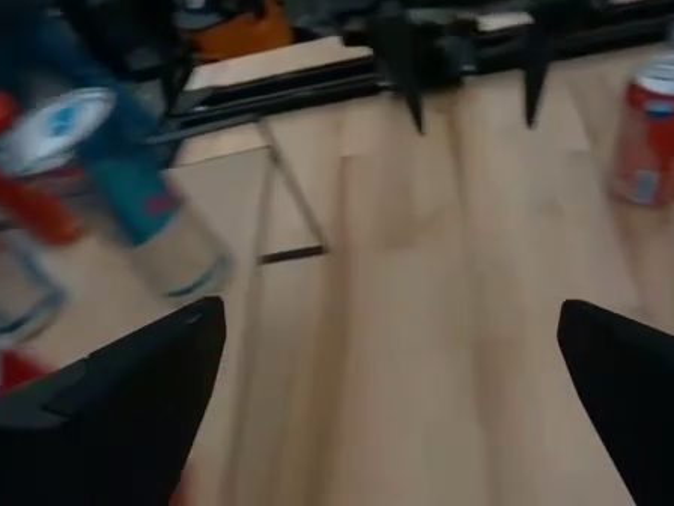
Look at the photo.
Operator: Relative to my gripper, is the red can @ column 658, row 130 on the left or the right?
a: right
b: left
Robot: a
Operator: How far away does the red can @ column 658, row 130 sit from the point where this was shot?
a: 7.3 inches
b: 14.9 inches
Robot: b
